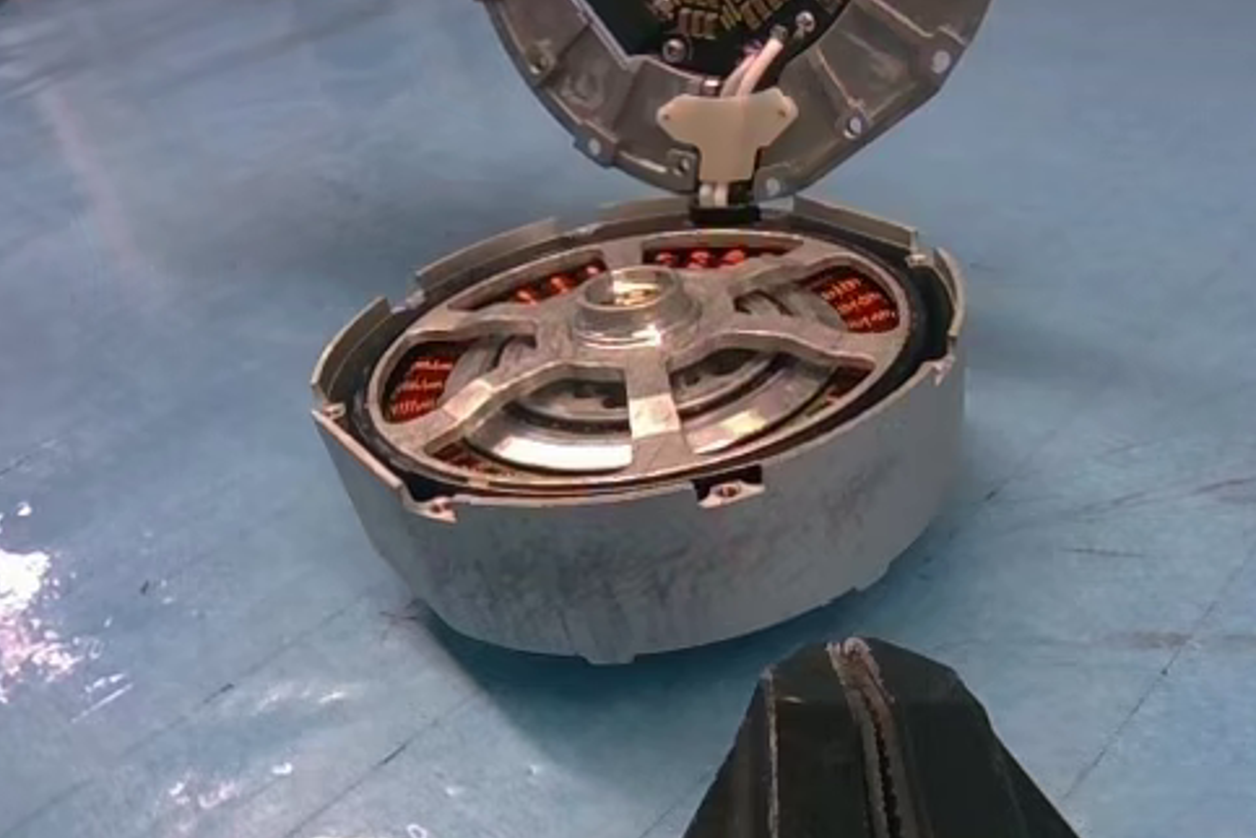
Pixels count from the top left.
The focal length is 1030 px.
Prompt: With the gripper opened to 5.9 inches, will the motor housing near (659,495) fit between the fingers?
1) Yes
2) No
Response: 1

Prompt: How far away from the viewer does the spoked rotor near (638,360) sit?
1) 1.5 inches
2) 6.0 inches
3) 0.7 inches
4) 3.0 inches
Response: 2

